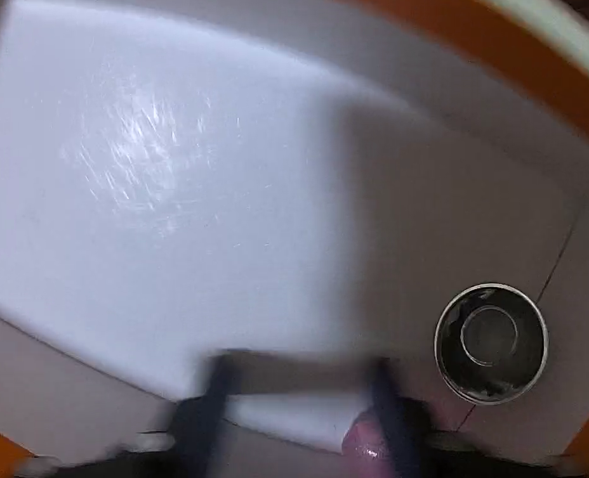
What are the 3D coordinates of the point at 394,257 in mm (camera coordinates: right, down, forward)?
(31, 6, 117)

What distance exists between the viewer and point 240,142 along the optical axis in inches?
4.35

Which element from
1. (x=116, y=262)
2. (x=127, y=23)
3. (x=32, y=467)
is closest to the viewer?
(x=32, y=467)

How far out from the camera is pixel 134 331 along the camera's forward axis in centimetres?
12.6

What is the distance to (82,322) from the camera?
12.7cm

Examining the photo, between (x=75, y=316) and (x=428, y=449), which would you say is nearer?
(x=428, y=449)

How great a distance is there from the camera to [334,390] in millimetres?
129

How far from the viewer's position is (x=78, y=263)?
0.121m

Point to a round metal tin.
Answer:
(490, 342)

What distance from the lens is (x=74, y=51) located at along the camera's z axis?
103 millimetres

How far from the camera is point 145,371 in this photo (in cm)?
13.0

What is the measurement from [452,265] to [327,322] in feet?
0.144

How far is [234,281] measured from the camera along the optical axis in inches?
4.76

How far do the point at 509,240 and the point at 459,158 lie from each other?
32 millimetres

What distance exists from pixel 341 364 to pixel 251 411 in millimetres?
38

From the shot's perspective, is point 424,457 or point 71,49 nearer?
point 424,457

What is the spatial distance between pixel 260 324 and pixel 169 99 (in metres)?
0.076

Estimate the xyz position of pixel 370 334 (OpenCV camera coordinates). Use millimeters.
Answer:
(25, 31, 123)
